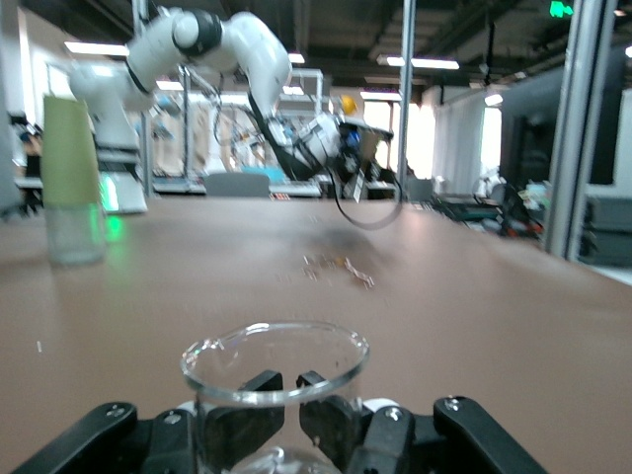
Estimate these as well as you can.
- what length is the tall yellow-green bottle at [71, 183]
Reply in plain English.
- The physical length of the tall yellow-green bottle at [71, 183] comes to roughly 228 mm.
- How far is the wet stain at [341, 267] away from the tall yellow-green bottle at [71, 183]? Reply in plain English.
- The 3D distance between the wet stain at [341, 267] and the tall yellow-green bottle at [71, 183] comes to 399 mm.
